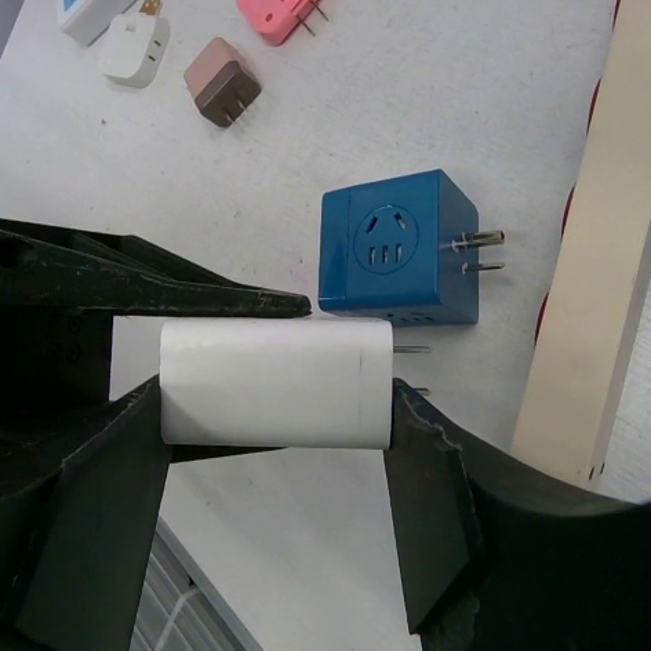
- Would shifting the gripper slightly rightward, as seen by the camera, bring it nearer to the white plug-in charger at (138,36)?
[A] yes
[B] no
- [B] no
- Which of the image's two halves, left or right, should you print if you want the white plug-in charger out of the print?
[A] right
[B] left
- [A] right
